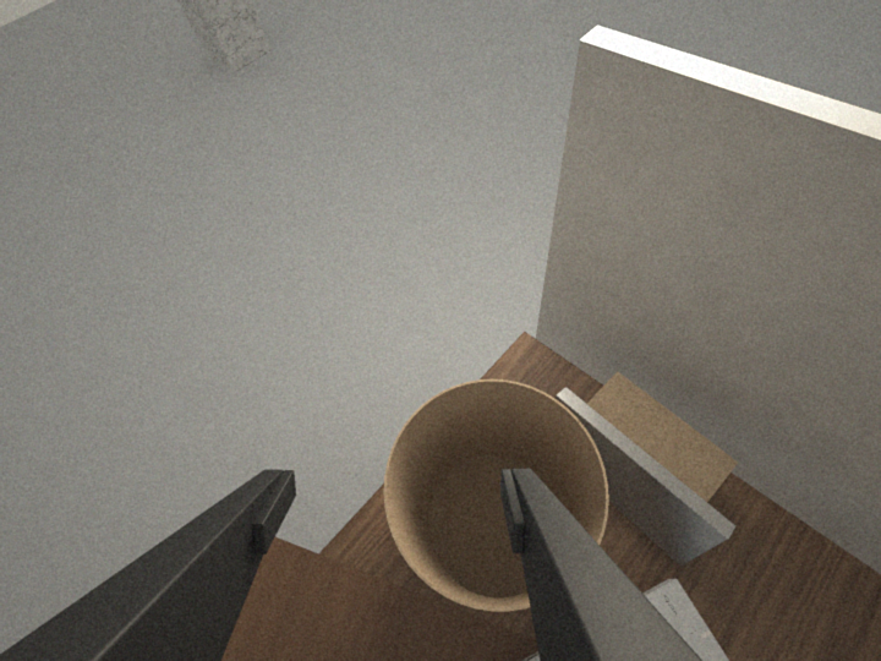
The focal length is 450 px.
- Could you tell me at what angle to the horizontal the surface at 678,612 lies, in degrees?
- ~0 degrees
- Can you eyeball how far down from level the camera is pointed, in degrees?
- ~59 degrees
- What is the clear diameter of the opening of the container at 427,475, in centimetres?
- ~13.7 centimetres
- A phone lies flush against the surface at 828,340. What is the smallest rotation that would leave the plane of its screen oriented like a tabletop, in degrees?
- ~90 degrees
